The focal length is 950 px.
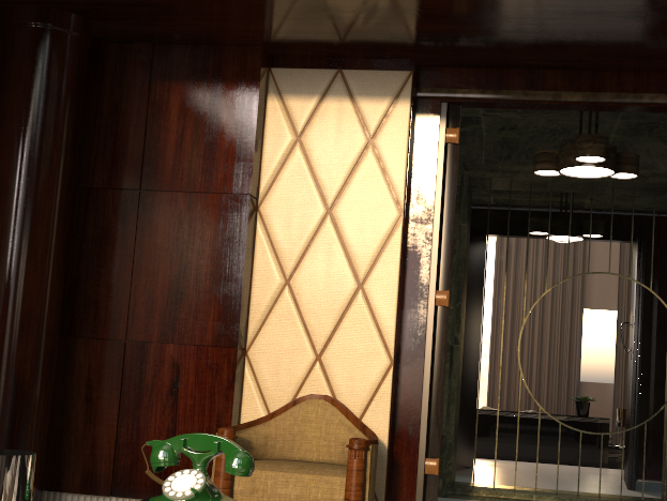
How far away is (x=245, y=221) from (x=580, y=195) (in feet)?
8.28

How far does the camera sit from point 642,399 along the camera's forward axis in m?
5.30

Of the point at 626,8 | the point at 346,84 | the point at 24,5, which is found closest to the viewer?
the point at 626,8

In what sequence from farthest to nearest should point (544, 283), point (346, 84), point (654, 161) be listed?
point (544, 283) > point (654, 161) > point (346, 84)

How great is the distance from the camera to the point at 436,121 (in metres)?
3.93

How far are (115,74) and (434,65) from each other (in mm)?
1310

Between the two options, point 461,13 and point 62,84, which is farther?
point 62,84

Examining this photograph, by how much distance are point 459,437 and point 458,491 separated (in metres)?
0.35

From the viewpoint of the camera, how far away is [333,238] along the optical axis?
12.5 feet

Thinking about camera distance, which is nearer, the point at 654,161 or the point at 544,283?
the point at 654,161

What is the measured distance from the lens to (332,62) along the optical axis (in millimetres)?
3948

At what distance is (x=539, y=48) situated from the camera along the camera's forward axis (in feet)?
11.9

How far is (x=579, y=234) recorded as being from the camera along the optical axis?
5.50m

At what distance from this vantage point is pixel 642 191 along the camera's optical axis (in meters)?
5.47

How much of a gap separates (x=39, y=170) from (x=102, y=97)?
0.52 metres

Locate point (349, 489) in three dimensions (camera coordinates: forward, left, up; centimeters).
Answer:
(315, -5, -80)

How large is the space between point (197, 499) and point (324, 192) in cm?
238

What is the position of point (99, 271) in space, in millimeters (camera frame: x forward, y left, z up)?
(3871, 939, -85)

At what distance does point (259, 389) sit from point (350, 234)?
2.34 feet

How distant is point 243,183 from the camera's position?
381cm

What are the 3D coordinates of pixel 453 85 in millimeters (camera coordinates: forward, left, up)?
(3933, -497, 684)

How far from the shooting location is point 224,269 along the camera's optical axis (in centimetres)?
377
